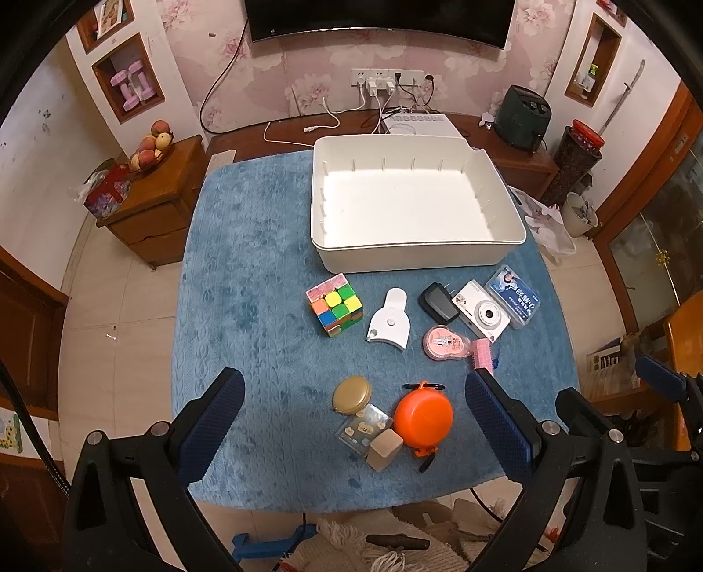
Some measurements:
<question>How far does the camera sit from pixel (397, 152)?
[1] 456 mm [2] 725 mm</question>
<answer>1</answer>
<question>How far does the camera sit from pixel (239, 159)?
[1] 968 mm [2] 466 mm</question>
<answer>1</answer>
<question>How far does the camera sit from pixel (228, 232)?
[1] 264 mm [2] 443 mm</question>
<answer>2</answer>
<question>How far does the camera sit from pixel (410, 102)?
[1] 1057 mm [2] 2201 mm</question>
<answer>1</answer>
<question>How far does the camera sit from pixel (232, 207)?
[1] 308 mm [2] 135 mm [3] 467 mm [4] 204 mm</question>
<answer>3</answer>
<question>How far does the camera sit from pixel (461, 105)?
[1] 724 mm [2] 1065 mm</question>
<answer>2</answer>
